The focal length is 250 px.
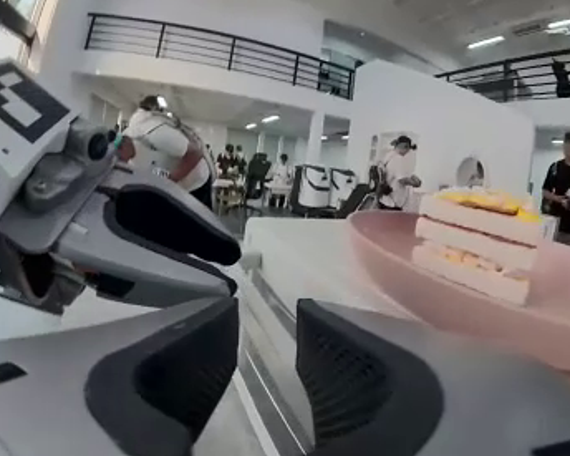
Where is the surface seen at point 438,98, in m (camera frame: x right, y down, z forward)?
(2.396, -1.867, 3.168)

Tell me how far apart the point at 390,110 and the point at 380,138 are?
0.540 meters

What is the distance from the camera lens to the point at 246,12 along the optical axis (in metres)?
3.765

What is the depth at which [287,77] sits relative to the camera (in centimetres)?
449.7

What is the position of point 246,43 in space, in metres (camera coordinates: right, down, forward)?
(-0.748, -3.578, 4.015)

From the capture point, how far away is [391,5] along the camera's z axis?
4.324m

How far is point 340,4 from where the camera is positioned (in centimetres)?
409.1

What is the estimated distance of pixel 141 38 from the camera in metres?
3.332

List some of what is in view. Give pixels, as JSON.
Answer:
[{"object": "pink plate", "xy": [522, 310]}]

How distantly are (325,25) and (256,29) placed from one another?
1.699m

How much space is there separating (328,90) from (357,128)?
46.33 inches

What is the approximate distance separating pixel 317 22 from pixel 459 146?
3979 millimetres

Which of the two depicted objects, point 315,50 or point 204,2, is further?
point 315,50

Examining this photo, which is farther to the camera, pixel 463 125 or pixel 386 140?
pixel 386 140

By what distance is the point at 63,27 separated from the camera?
90.42 inches

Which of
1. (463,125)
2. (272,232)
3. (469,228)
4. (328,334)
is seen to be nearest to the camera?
(328,334)

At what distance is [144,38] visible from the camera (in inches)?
131.96

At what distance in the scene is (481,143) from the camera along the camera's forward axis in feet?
8.959
